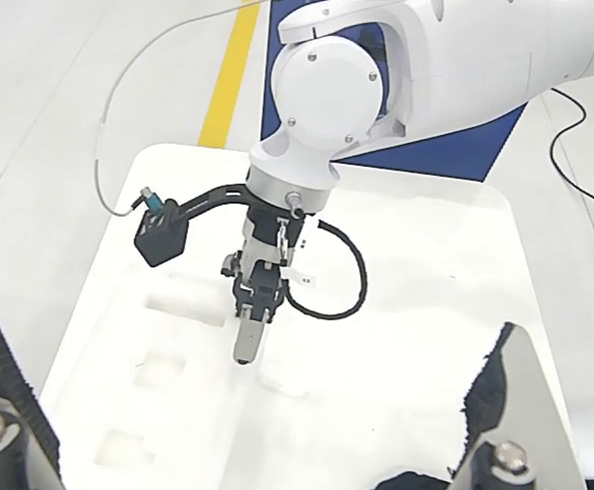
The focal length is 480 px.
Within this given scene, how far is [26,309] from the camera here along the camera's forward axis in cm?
121.7

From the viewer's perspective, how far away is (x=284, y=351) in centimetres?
56.1

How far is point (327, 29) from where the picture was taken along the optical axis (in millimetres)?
360

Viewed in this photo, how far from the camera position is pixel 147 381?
1.569 feet

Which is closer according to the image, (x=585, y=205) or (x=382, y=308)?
(x=382, y=308)

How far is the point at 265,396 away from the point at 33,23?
2.347m

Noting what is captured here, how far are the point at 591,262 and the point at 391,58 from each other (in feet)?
4.966

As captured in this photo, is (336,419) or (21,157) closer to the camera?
(336,419)

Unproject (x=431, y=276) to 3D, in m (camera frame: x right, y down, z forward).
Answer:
(0.183, 0.044, 0.669)

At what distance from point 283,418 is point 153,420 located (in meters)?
0.140

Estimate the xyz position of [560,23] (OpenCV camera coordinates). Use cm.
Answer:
(18.8, -15.8, 36.9)

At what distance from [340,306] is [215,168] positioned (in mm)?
310

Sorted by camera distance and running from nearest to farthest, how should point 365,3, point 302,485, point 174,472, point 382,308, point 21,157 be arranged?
point 365,3 → point 174,472 → point 302,485 → point 382,308 → point 21,157

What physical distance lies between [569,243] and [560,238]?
0.032 m

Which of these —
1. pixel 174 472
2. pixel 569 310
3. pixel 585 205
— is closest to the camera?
pixel 174 472

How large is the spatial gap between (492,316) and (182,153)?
1.713ft

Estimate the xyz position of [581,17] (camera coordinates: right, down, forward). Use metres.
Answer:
(0.203, -0.162, 0.369)

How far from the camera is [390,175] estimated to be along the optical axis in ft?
2.627

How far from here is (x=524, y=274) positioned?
690mm

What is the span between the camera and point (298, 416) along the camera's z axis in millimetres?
508

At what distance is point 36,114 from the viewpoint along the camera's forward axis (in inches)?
68.91

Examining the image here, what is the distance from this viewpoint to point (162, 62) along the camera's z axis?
81.14 inches
